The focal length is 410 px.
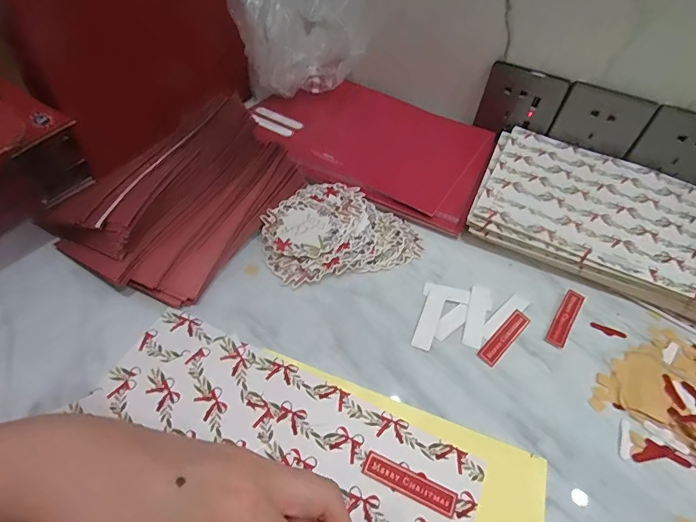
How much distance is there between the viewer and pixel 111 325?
1.023 feet

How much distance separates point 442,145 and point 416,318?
32.4 cm

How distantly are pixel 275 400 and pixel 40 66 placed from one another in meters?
0.449

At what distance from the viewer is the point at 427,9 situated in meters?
0.461

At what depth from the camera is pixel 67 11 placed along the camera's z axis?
0.412 meters

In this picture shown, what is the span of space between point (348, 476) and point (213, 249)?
20.4cm

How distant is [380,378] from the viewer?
302 mm

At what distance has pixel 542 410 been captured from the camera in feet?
0.964

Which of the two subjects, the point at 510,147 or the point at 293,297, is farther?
the point at 510,147

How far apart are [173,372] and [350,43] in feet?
1.321

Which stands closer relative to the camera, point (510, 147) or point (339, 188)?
point (339, 188)

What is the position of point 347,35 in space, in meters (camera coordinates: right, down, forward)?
(0.000, -0.264, 0.477)

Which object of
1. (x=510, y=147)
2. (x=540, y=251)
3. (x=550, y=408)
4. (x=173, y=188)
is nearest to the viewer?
(x=550, y=408)

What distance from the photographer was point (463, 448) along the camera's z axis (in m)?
0.273

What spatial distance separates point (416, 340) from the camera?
1.059ft

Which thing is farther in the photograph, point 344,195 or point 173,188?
point 344,195

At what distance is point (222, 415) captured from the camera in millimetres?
275

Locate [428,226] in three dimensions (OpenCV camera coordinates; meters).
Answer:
(0.081, -0.035, 0.408)

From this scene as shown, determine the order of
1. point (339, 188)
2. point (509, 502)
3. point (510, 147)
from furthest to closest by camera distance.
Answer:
point (510, 147) > point (339, 188) > point (509, 502)

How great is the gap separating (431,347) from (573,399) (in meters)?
0.108

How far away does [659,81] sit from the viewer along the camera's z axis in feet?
1.318

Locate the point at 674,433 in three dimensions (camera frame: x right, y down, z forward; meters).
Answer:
(0.230, 0.121, 0.286)

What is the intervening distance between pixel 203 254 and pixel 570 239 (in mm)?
321
